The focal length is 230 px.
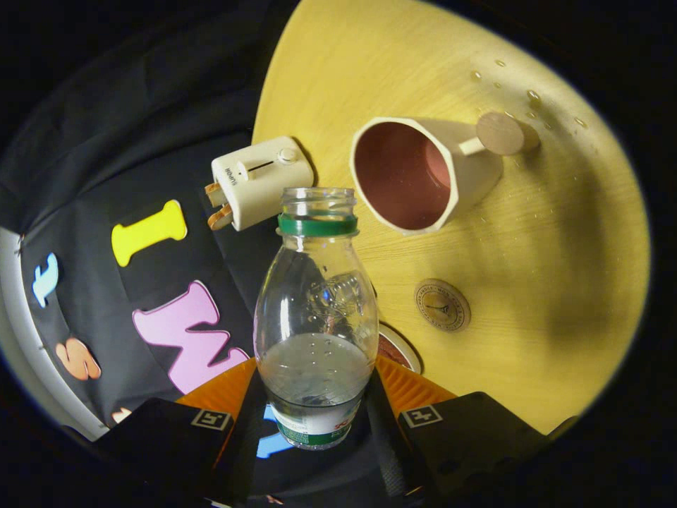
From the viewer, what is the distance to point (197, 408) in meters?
0.06

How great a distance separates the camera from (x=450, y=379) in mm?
359

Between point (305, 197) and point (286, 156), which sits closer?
point (305, 197)

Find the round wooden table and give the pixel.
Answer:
(566, 233)

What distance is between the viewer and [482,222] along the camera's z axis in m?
0.18

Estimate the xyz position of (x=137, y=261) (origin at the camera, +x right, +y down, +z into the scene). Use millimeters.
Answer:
(-642, 19, 536)

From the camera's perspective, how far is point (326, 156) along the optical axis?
1.136ft

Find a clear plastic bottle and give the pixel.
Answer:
(316, 310)

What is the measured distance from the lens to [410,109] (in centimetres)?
16.9

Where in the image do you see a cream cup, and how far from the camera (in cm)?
(418, 173), 17.1 cm

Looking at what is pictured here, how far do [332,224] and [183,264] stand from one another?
2.207ft

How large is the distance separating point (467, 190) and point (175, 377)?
0.81 meters

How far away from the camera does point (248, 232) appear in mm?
651

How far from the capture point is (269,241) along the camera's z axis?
0.66 metres

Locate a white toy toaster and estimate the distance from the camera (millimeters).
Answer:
(259, 180), 331 millimeters

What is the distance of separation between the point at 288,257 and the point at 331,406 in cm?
8.6

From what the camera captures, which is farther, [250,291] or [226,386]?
[250,291]

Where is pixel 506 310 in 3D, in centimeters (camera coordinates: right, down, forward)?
(18.5, 6.6, 19.4)

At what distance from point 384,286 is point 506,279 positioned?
0.26 metres

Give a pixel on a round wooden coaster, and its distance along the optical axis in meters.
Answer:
(442, 305), 0.293 meters

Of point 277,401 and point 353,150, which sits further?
point 353,150

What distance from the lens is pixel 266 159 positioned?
0.34 m
